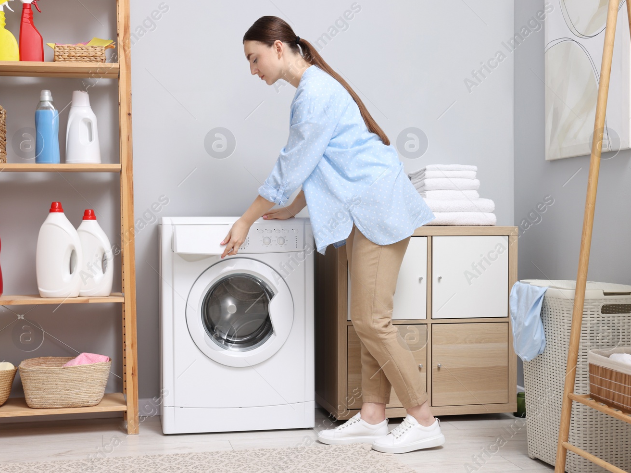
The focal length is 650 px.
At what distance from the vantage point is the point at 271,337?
2.25 metres

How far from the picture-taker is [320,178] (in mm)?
2061

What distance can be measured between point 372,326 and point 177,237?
0.69 metres

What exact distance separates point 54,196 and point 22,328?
51 centimetres

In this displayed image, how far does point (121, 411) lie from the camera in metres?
2.39

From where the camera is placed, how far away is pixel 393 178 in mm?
2049

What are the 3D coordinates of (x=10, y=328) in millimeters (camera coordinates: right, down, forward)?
(-1152, 347, 2463)

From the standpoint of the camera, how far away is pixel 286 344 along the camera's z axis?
2.26m

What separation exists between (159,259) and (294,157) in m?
0.66

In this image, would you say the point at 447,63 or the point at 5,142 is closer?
the point at 5,142

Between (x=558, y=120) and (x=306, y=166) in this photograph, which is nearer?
(x=306, y=166)

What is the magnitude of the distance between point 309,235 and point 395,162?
403mm

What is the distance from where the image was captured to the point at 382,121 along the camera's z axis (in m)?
2.79

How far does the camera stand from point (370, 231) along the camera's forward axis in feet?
6.65

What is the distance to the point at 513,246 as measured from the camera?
8.00 feet

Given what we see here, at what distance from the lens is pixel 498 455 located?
2031 millimetres

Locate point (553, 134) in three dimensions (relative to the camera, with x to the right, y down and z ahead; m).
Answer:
(0.95, -0.40, 2.58)

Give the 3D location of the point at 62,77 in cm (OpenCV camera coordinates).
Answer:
(-96, -61, 248)

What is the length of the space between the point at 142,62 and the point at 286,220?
91 cm

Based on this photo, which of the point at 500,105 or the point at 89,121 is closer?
the point at 89,121

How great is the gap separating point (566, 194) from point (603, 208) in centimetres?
27
